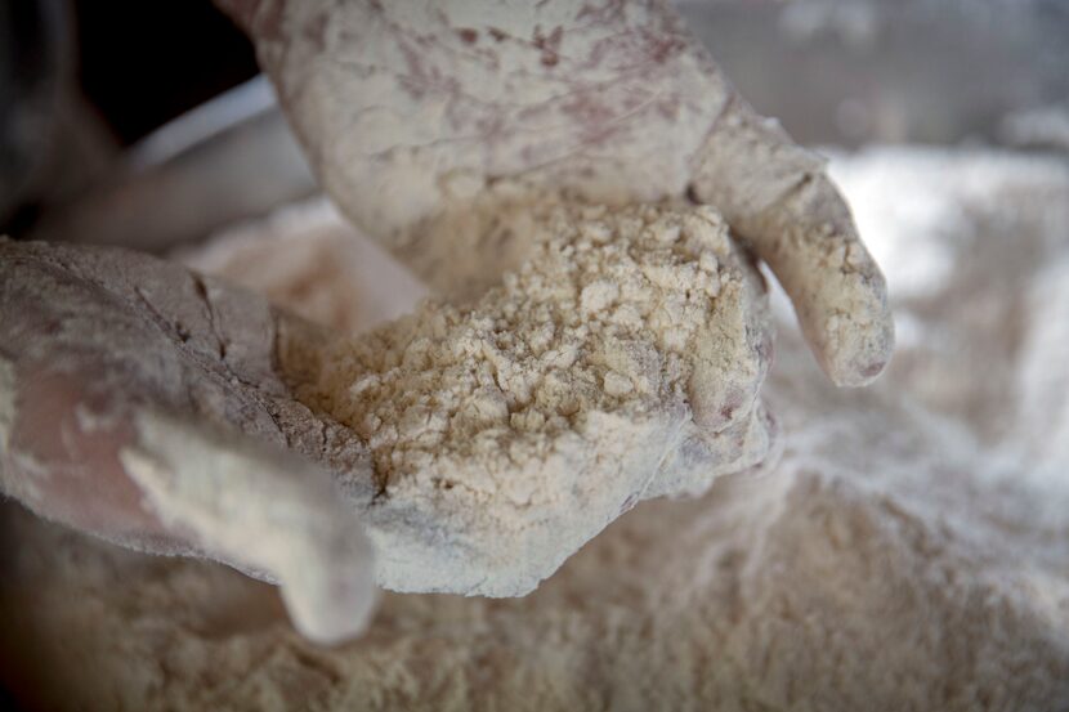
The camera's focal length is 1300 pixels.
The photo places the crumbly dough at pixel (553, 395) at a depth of two hundred ninety-three millimetres.
